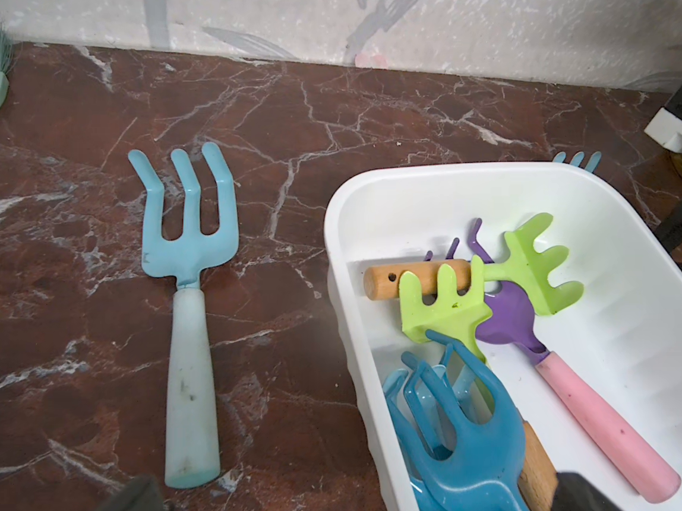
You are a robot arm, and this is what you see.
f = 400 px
1. Suppose a toy car drives from the purple rake at (507, 323) straight to the photo's right side. Does it have to cross the middle of the photo?
no
2. A guess about which side of the purple rake at (507, 323) the wooden handle at (379, 282) is on turned out incorrect. Which side was guessed, right or left?
right
